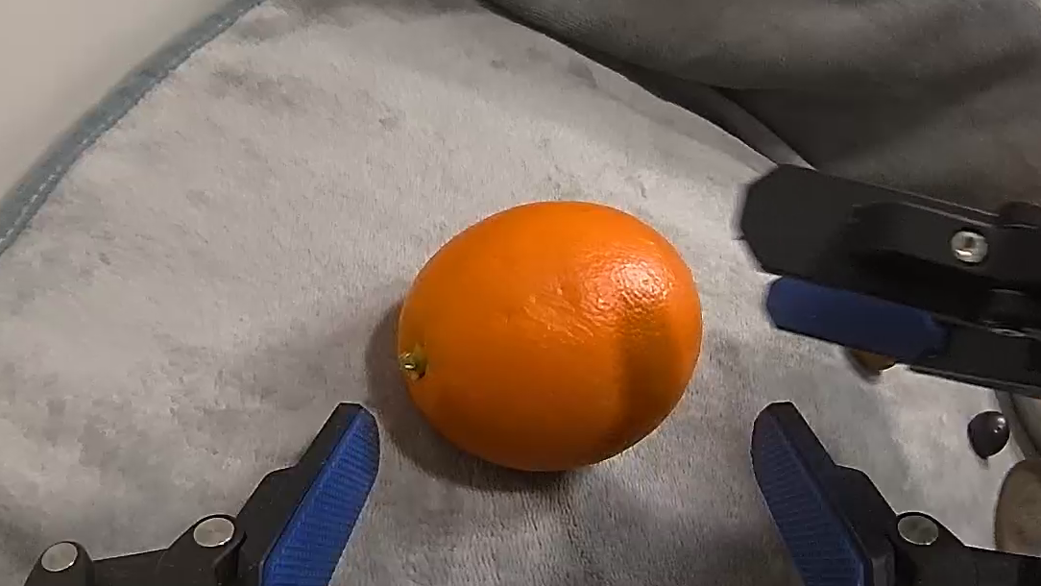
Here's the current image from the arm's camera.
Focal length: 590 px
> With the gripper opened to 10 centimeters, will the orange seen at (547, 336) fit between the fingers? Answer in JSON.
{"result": true}
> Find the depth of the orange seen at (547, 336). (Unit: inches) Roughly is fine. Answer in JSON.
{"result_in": 4}
